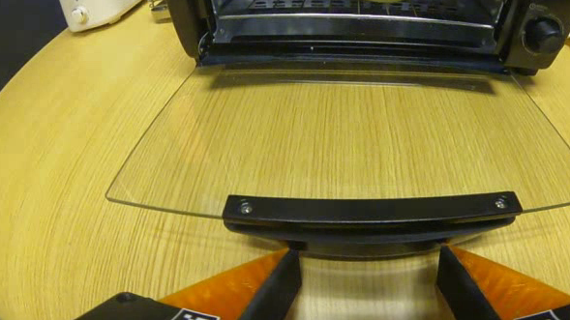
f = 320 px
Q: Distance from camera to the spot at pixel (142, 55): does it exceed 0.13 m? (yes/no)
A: yes
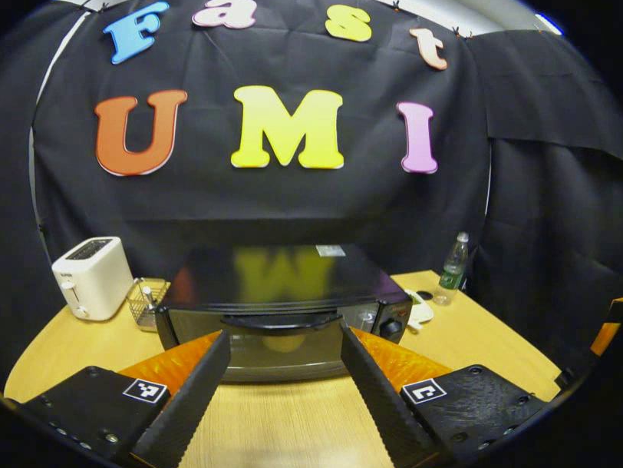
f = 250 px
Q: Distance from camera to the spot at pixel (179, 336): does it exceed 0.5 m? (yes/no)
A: no
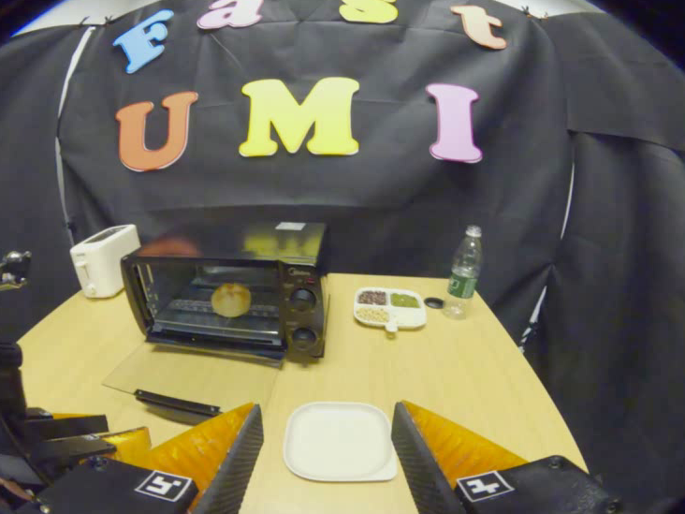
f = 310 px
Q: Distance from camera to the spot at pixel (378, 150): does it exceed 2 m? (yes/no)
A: no
